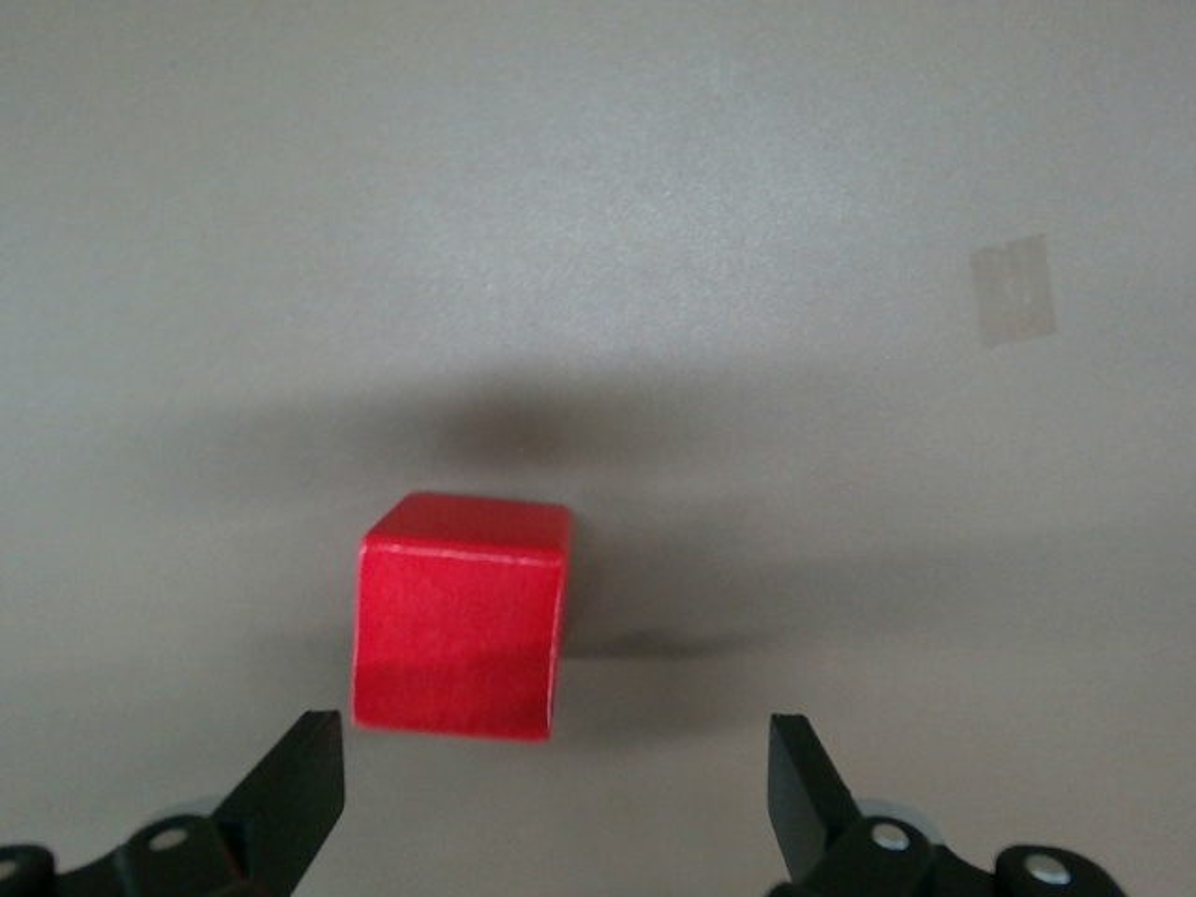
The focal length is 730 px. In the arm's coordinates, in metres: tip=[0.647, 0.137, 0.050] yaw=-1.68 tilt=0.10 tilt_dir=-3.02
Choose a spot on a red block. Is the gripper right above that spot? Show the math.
Red block: at (462, 574)
Spot straight below the gripper: (560, 693)
Offset right in the picture ≈ -0.022 m
Offset up in the picture ≈ 0.031 m
Picture right, in the arm's axes = (cos(yaw), sin(yaw)) = (cos(-1.68), sin(-1.68)) = (-0.109, -0.994)
Picture up, in the arm's axes = (-sin(yaw), cos(yaw)) = (0.994, -0.109)
Move = offset right × picture right + offset up × picture up = -0.022 × (-0.109, -0.994) + 0.031 × (0.994, -0.109) = (0.033, 0.018) m
Target = tip + move = (0.647, 0.137) + (0.033, 0.018) = (0.680, 0.155) m
Length of the move = √(0.033² + 0.018²) = 0.038 m
Lined up (within 0.02 m)? 0.038 ≥ 0.02, so no
